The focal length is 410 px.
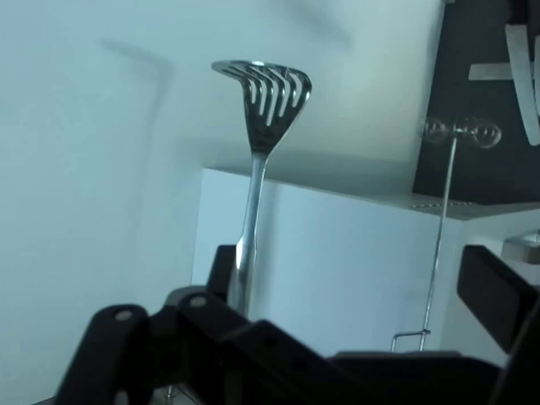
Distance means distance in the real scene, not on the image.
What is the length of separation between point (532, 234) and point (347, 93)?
0.351 meters

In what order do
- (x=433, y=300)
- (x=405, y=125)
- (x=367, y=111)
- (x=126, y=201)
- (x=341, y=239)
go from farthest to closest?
(x=405, y=125) → (x=367, y=111) → (x=126, y=201) → (x=341, y=239) → (x=433, y=300)

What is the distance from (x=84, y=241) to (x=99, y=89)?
0.151 metres

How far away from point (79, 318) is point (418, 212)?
348 millimetres

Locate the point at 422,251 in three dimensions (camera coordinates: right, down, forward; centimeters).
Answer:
(12.1, 3.9, 33.0)

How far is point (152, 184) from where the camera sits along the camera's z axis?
0.458 metres

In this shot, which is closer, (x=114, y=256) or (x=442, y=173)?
(x=114, y=256)

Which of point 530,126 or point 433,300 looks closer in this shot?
point 433,300

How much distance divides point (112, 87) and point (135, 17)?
0.074 metres

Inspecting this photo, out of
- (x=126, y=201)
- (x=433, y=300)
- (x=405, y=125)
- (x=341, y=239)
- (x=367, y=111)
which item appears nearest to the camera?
(x=433, y=300)

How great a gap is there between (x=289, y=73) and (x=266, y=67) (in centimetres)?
2.0

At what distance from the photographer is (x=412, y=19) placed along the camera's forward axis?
80.4 centimetres

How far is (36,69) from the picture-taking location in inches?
14.11

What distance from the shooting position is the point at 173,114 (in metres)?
0.461

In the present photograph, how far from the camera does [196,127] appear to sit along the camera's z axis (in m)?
0.486

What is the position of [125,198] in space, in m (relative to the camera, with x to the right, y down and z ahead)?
(-0.154, -0.005, 0.438)

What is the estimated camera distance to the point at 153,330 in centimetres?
10.8

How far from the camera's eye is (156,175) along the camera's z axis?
0.460 m

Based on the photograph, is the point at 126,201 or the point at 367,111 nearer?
the point at 126,201

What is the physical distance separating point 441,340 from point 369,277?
0.074 meters

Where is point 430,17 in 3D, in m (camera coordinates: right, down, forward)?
(0.331, -0.381, 0.857)

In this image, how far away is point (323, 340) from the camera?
0.395 m

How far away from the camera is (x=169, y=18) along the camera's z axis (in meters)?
0.436
